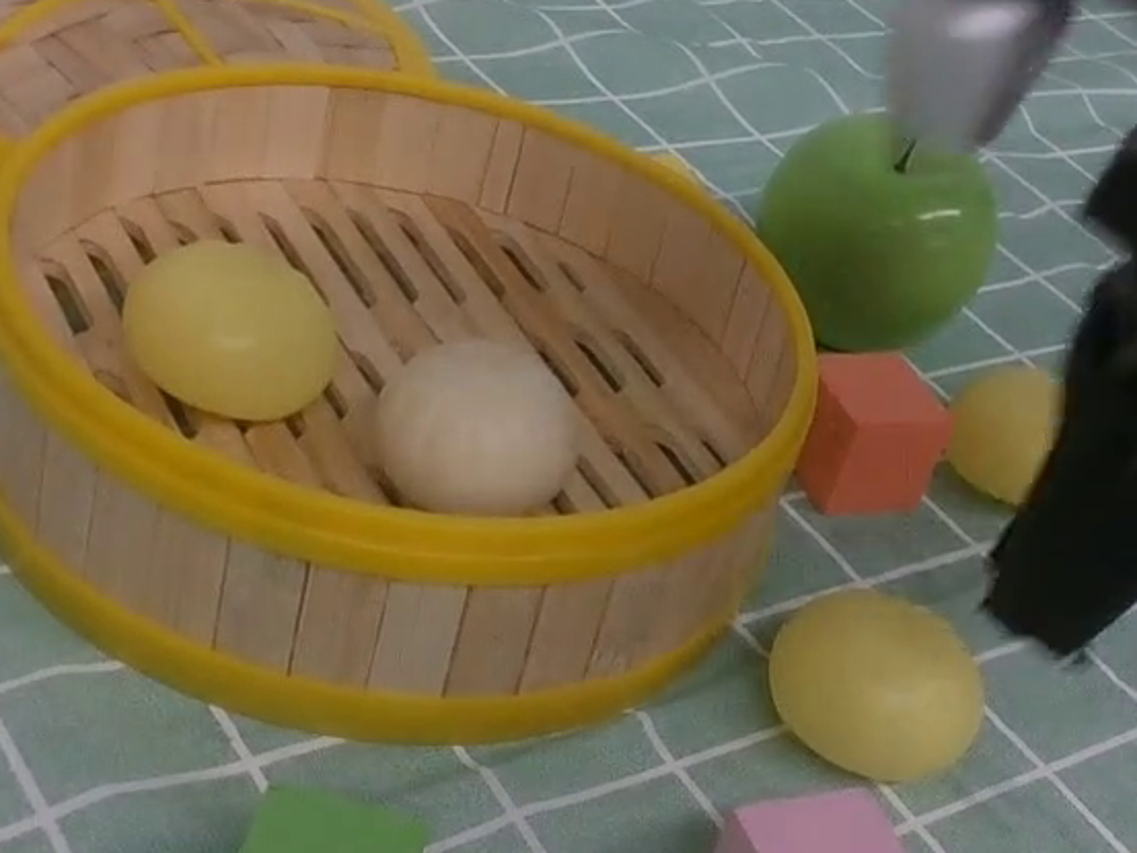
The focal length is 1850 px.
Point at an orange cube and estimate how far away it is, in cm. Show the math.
Location: (885, 426)
Edge pixels: (872, 354), (872, 512)
Size in pixels = 512 - 354 = 158 px
True size ≈ 4.7 cm
Distance from the camera = focal length × true size / size in pixels = 1850 × 4.7 / 158 = 55.0 cm
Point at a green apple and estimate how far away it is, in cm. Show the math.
Location: (876, 231)
Edge pixels: (828, 123), (942, 326)
Size in pixels = √((942 - 828)² + (326 - 123)²) = 233 px
True size ≈ 7.8 cm
Distance from the camera = focal length × true size / size in pixels = 1850 × 7.8 / 233 = 61.9 cm
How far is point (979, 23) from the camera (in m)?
0.333
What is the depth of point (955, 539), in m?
0.556
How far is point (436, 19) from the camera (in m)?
0.779
